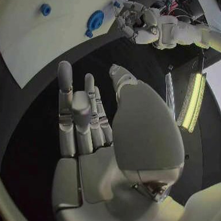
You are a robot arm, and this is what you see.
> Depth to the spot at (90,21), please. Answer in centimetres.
15.6 cm.
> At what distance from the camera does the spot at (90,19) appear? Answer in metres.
0.152 m.
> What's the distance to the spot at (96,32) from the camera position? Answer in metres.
0.244 m.
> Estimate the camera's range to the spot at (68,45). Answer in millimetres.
177 mm.
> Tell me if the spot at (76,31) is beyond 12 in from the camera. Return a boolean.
False
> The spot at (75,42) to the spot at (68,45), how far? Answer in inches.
1.2 in.
